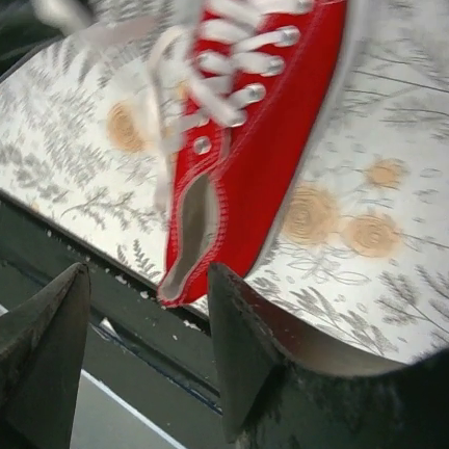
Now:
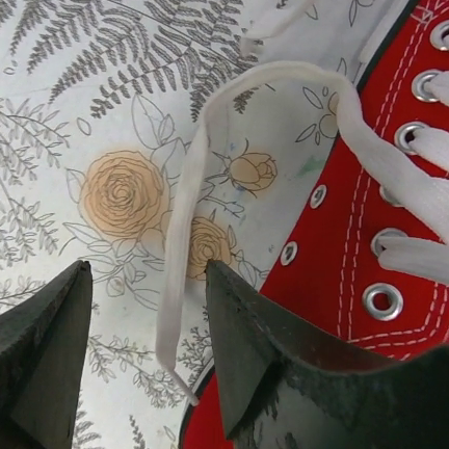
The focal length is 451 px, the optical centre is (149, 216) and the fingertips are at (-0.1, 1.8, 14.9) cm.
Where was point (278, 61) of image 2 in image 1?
[173, 25]
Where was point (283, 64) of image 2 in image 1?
[175, 28]
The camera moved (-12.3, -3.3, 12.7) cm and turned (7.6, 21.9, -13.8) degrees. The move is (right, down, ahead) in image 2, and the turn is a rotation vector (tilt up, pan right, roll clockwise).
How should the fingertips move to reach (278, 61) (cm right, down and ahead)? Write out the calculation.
In image 1: (173, 25)
Lens distortion: small
Without the rotation = (173, 25) rotated by (-7.6, -21.9, 13.8) degrees = (38, 77)
Shift in x = 38 − 278 = -240 px
Pixels from centre = 38 − 149 = -111 px
Depth = (focal length × move right − pixels from centre × move ahead) ÷ shift = (451 × (-12.3) − (-111) × 12.7) ÷ (-240) = (-5547.3 − (-1409.7)) ÷ (-240) = -4137.6 ÷ (-240) = 17.2 cm
Right of the camera = (x − centre x) × depth ÷ focal length = (278 − 149) × 17.2 ÷ 451 = 4.9 cm
Down from the camera = (y − centre y) × depth ÷ focal length = (61 − 216) × 17.2 ÷ 451 = -5.9 cm
From the fingertips = (right, down, depth) − fingertips = (4.9, -5.9, 17.2) − (-0.1, 1.8, 14.9) = (5.0, -7.7, 2.3) cm
Between the fingers? no
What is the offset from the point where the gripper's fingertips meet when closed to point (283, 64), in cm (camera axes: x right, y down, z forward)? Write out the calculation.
In image 1: (175, 28)
Lens distortion: small
Without the rotation = (175, 28) rotated by (-7.6, -21.9, 13.8) degrees = (40, 81)
Shift in x = 40 − 283 = -243 px
Pixels from centre = 40 − 149 = -109 px
Depth = (focal length × move right − pixels from centre × move ahead) ÷ shift = (451 × (-12.3) − (-109) × 12.7) ÷ (-243) = (-5547.3 − (-1384.3)) ÷ (-243) = -4163 ÷ (-243) = 17.1 cm
Right of the camera = (x − centre x) × depth ÷ focal length = (283 − 149) × 17.1 ÷ 451 = 5.1 cm
Down from the camera = (y − centre y) × depth ÷ focal length = (64 − 216) × 17.1 ÷ 451 = -5.8 cm
From the fingertips = (right, down, depth) − fingertips = (5.1, -5.8, 17.1) − (-0.1, 1.8, 14.9) = (5.2, -7.6, 2.2) cm
Between the fingers? no
